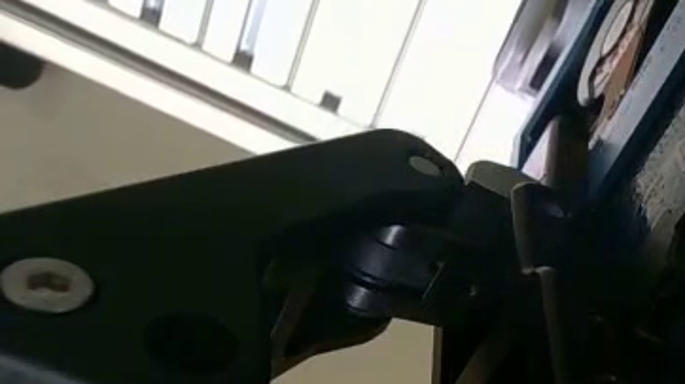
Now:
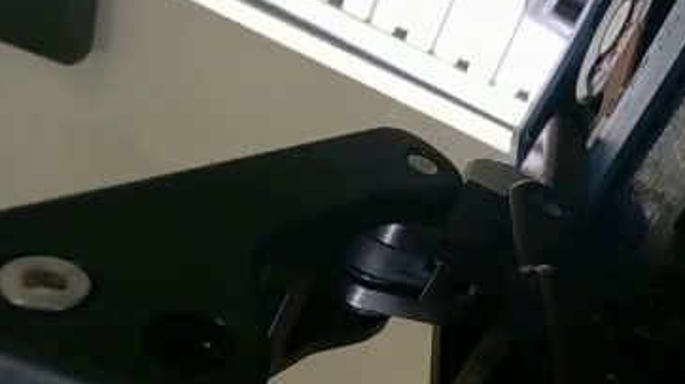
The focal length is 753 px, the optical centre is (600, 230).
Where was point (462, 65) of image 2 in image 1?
hidden
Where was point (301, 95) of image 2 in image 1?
hidden
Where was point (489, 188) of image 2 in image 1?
on the gripper
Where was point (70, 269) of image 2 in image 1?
on the gripper
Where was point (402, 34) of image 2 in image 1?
[334, 106]
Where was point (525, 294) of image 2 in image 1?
on the gripper
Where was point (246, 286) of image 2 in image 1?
on the gripper
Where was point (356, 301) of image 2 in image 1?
on the gripper
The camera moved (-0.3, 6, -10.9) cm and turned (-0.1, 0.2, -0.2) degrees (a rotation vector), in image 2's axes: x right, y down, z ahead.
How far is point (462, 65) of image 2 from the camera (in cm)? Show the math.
Match in image 1: hidden, so can't triangulate
Depth ≈ 45.6 cm
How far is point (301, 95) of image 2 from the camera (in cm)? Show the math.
Match in image 1: hidden, so can't triangulate
Depth ≈ 133.7 cm
